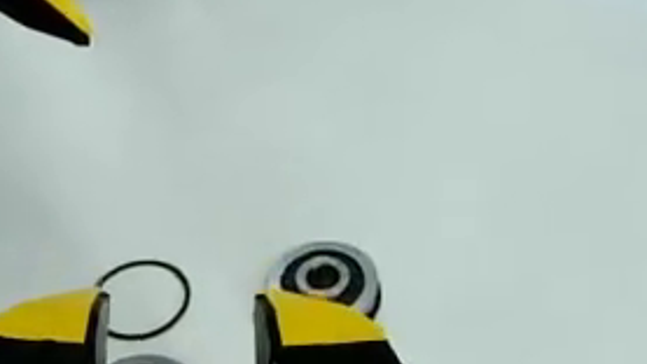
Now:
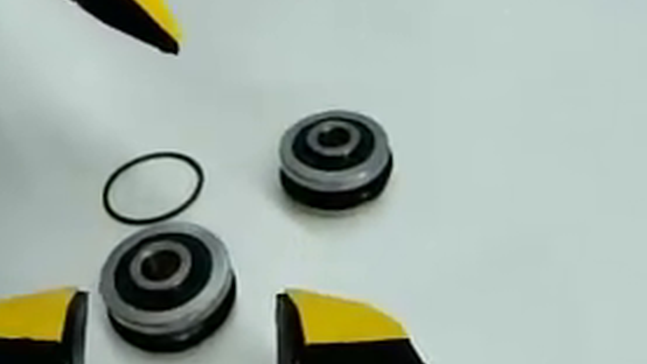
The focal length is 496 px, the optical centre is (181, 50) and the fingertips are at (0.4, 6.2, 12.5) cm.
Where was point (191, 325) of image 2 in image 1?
out of view
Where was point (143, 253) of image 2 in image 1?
out of view
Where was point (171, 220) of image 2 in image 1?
[156, 342]
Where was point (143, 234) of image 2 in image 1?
[125, 363]
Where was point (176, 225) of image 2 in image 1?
[158, 355]
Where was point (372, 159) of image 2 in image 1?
[363, 298]
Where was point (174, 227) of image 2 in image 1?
[155, 359]
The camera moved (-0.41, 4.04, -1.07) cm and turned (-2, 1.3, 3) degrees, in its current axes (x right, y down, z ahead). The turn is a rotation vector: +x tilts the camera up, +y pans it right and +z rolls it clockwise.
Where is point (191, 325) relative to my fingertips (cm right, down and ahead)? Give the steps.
Match in image 1: out of view, so can't triangulate
Depth by eye ~ 12.6 cm
Right of the camera ~ 0.3 cm
Down from the camera ~ 7.8 cm
From the fingertips = (right, down, depth) - fingertips = (0.3, 7.8, 12.6) - (0.4, 6.2, 12.5) = (-0.1, 1.6, 0.1) cm
Between the fingers? maybe
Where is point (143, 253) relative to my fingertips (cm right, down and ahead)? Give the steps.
Match in image 1: out of view, so can't triangulate
Depth by eye ~ 14.7 cm
Right of the camera ~ -1.2 cm
Down from the camera ~ 6.4 cm
From the fingertips = (right, down, depth) - fingertips = (-1.2, 6.4, 14.7) - (0.4, 6.2, 12.5) = (-1.6, 0.2, 2.2) cm
Between the fingers? no
